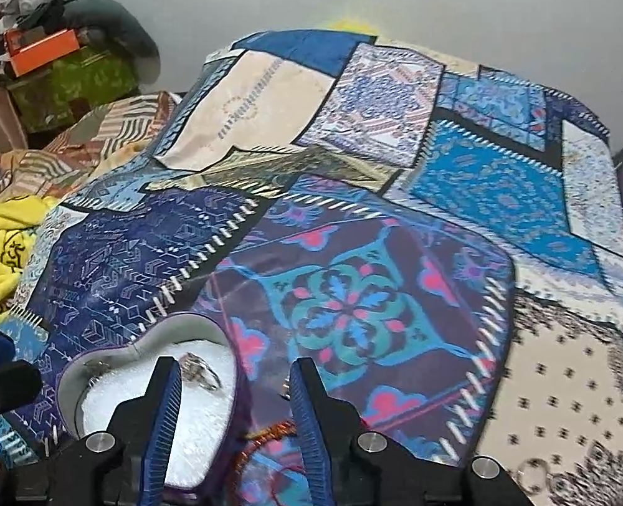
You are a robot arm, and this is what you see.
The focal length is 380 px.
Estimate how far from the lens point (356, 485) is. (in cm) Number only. 7.0
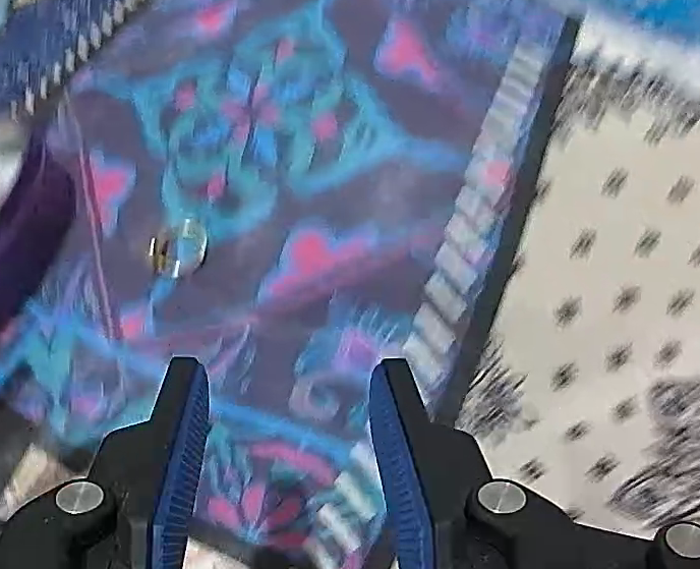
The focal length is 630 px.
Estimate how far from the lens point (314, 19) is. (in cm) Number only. 24.5
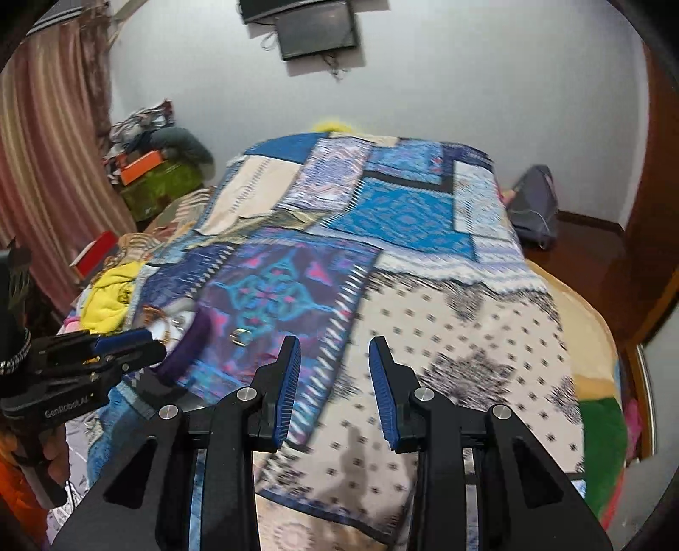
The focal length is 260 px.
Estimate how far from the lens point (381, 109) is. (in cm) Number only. 113.9
